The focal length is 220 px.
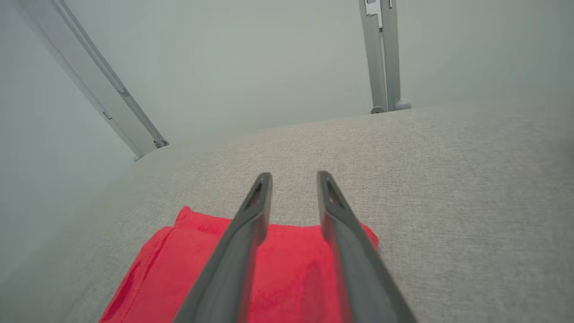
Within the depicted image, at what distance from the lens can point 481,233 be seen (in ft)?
0.517

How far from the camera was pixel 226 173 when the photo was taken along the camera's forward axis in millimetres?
345

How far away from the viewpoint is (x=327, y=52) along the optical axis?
589 millimetres

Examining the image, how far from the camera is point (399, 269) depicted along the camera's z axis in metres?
0.159

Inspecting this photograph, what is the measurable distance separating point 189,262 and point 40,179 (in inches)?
35.13

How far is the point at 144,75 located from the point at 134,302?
93.0cm

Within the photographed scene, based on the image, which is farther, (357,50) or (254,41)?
(254,41)

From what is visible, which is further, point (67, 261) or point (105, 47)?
point (105, 47)

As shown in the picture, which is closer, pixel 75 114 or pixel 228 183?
pixel 228 183

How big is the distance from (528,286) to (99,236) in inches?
19.29

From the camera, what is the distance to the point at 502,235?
0.499ft

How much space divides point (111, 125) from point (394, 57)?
3.555ft

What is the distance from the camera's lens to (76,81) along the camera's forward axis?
0.815 metres

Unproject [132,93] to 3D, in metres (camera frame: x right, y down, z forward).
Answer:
(-0.674, -0.295, 0.954)

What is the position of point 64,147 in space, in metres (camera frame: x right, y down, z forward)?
(-0.796, -0.048, 0.762)

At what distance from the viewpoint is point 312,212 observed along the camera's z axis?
0.225 meters

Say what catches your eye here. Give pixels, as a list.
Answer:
- red cloth [291, 269]

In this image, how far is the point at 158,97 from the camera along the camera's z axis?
0.913 meters
